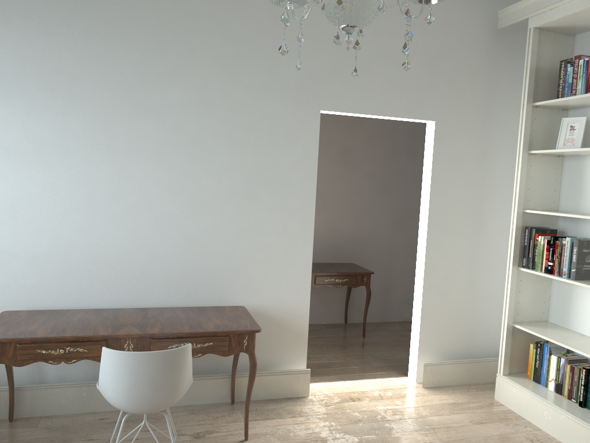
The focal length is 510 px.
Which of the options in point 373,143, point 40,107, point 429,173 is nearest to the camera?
point 40,107

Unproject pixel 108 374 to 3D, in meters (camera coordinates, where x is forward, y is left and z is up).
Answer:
(2.34, 0.85, -0.70)

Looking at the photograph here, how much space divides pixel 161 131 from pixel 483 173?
7.95 feet

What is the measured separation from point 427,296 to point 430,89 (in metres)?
1.56

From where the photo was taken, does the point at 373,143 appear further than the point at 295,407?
Yes

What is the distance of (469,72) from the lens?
12.6 feet

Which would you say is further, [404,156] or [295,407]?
[404,156]

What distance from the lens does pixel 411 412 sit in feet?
11.3

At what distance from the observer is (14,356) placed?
256cm

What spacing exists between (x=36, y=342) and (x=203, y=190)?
52.3 inches

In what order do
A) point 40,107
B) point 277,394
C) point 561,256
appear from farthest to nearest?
point 277,394 → point 561,256 → point 40,107

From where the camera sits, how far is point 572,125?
11.2 ft

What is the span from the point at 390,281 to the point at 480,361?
5.70ft

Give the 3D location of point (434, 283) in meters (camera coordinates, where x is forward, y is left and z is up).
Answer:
(3.92, -1.07, -0.48)

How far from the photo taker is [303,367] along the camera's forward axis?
3.68 m

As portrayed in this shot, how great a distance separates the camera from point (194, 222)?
336 centimetres

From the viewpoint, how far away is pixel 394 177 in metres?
5.53

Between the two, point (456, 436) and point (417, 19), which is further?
point (417, 19)

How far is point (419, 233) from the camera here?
397 cm

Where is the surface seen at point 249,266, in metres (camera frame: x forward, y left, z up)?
(3.49, 0.31, -0.31)

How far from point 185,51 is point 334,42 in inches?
84.5

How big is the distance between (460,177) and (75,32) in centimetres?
282

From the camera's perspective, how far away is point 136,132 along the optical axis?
3.20 meters
